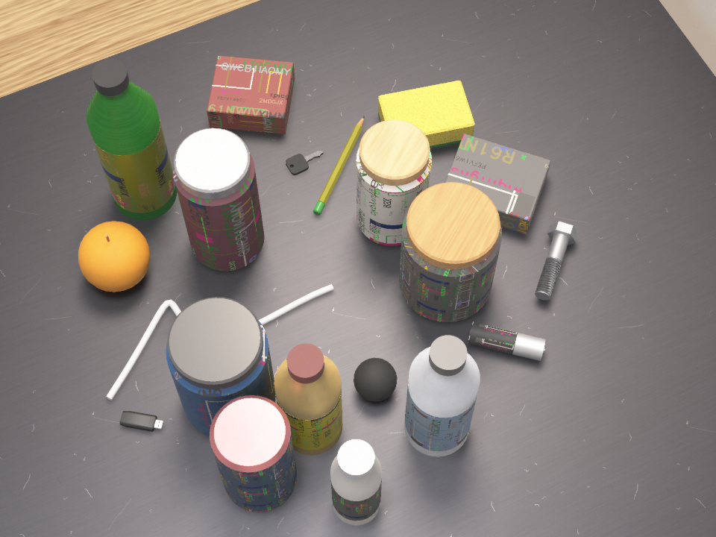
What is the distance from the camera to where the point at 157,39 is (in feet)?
4.42

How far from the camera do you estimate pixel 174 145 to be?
50.60 inches

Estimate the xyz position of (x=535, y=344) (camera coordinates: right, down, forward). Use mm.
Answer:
(164, 71, 1161)

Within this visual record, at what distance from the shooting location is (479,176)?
4.050 feet

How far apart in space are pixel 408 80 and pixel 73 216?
37.4 centimetres

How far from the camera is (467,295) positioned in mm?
1142

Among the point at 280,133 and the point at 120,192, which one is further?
the point at 280,133

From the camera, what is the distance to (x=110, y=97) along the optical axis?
1.09 meters

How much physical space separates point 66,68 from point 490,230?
143.5cm

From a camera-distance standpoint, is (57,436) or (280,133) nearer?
(57,436)

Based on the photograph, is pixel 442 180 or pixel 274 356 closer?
pixel 274 356

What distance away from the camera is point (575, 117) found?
1.30m

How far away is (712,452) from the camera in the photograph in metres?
1.14

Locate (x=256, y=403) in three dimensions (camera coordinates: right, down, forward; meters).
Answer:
(-0.083, 0.110, 1.028)

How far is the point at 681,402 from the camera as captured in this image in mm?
1157

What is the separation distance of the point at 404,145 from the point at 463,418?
252 millimetres

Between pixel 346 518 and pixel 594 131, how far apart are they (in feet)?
1.58
